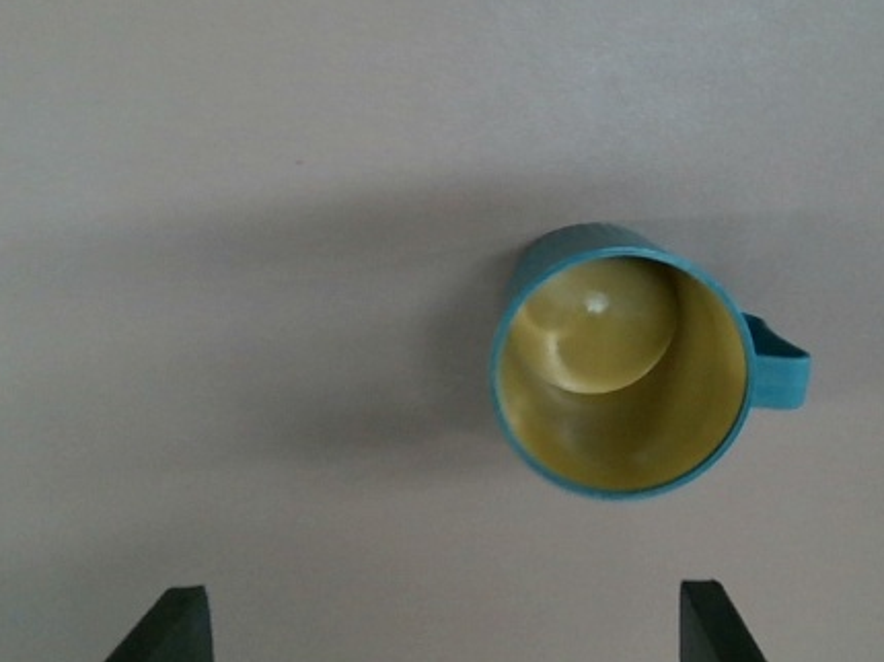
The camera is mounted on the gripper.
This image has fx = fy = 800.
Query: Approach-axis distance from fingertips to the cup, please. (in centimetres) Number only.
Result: 17.9
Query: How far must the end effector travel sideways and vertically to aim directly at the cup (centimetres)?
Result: right by 6.8, up by 1.4
